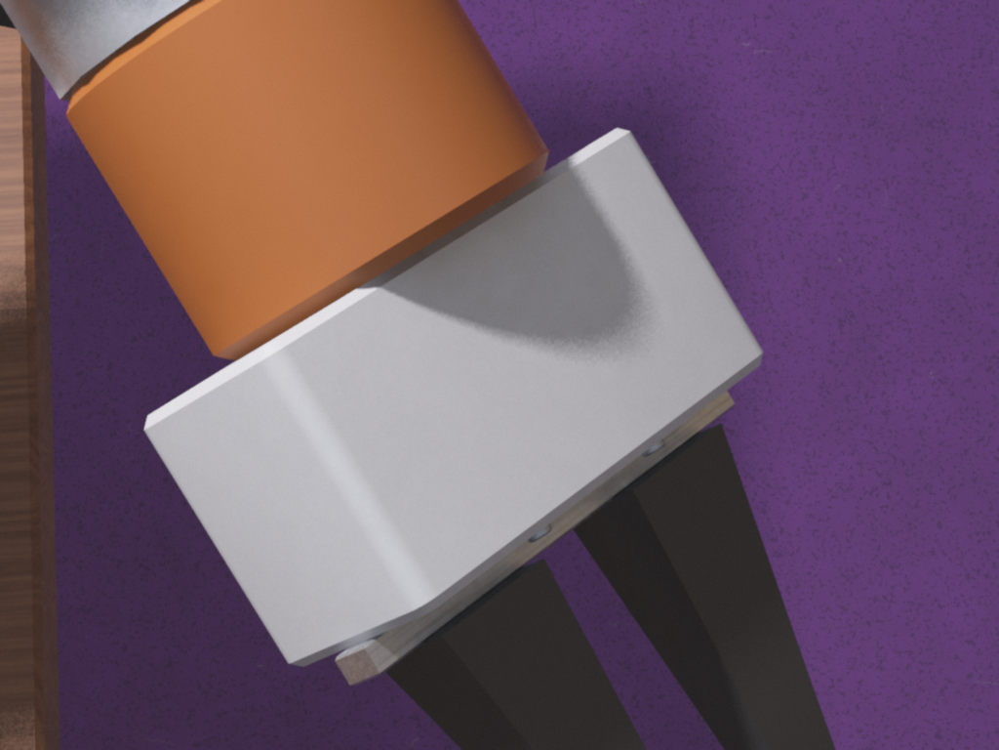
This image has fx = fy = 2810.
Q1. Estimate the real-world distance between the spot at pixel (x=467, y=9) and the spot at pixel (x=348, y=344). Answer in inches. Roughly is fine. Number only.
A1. 37

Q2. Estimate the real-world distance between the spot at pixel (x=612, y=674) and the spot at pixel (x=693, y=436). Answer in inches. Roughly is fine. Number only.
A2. 30

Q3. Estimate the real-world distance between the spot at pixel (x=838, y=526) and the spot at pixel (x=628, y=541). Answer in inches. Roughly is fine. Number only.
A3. 31

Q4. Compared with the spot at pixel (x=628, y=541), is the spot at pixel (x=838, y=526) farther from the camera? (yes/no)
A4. yes

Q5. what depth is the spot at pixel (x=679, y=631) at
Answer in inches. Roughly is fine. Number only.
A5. 21

